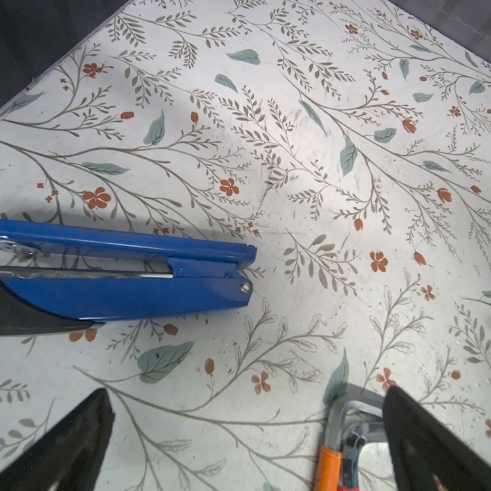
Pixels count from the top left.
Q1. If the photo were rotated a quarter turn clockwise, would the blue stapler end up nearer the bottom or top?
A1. top

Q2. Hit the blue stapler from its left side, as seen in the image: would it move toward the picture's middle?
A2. yes

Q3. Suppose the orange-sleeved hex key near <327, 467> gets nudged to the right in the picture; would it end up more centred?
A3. no

